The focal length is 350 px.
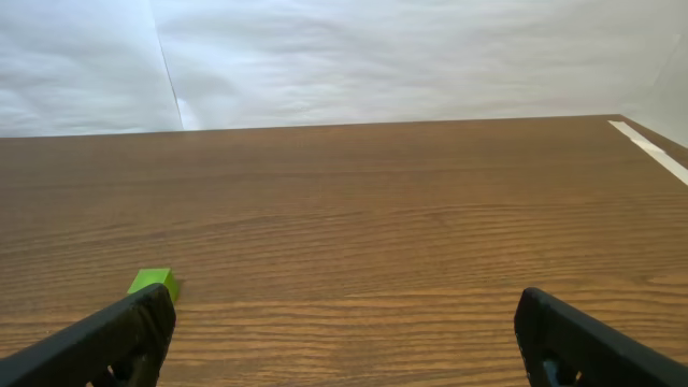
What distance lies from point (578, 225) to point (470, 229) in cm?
12.3

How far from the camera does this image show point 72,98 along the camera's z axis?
1.918 ft

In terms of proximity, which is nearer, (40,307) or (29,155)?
(40,307)

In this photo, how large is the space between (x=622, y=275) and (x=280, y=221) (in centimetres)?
34.6

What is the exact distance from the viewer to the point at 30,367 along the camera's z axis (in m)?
0.06

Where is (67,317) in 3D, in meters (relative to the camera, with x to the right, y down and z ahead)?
(-0.236, 0.103, 0.299)

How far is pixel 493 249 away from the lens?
0.36 meters

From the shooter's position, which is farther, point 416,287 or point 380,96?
point 380,96

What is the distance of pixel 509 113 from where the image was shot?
0.64 m

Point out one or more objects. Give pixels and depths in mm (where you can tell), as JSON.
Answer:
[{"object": "green cube", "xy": [154, 277]}, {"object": "white backdrop", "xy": [375, 54], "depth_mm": 572}]

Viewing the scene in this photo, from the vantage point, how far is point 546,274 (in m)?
0.33

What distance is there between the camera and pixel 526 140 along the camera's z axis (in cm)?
56.9

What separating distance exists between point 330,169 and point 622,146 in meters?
0.46

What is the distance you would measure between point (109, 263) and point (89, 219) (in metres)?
0.10

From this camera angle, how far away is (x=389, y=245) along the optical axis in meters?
0.37

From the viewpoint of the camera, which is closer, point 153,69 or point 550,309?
point 550,309

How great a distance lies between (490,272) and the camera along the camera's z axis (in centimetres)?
33.3

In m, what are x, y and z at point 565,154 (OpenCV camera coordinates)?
(0.335, -0.064, 0.524)
